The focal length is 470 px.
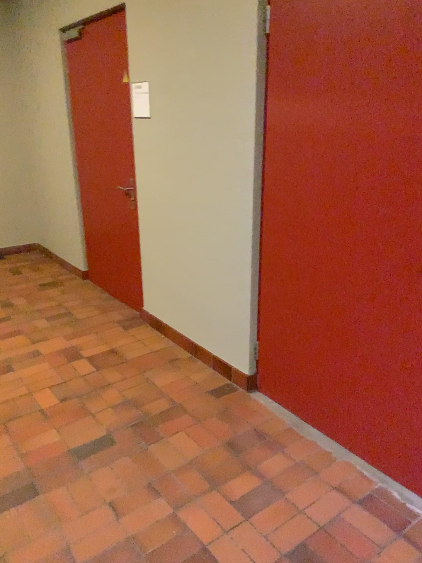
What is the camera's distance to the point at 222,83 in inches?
94.9

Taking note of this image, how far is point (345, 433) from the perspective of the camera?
86.1 inches

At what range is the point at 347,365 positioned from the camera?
2117 mm

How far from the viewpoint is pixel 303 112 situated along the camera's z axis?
2033mm

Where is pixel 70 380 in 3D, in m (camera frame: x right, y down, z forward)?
(-0.84, 0.63, 2.80)

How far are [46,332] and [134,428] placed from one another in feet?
4.59

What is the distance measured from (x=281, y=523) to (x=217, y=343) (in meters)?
1.25

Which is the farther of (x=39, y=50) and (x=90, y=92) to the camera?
(x=39, y=50)

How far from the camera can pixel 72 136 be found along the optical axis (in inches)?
171

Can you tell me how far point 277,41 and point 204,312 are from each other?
5.21 feet

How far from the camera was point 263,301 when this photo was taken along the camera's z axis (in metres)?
2.50

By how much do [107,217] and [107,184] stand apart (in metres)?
0.28

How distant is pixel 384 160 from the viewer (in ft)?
5.76

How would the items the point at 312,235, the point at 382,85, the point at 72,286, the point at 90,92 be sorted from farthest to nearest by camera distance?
the point at 72,286 > the point at 90,92 > the point at 312,235 > the point at 382,85

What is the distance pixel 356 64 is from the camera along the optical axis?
5.81 feet

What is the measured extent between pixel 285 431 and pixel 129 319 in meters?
1.72

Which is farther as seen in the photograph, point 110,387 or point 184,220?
point 184,220

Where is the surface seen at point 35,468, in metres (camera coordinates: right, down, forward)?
(-0.78, 0.86, 2.09)

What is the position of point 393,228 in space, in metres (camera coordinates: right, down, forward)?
(0.70, -0.18, 1.79)

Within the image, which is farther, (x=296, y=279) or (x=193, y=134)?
(x=193, y=134)

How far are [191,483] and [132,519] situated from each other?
0.95ft

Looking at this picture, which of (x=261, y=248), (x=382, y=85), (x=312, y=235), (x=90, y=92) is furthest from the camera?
(x=90, y=92)

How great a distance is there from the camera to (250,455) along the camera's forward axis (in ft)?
7.15
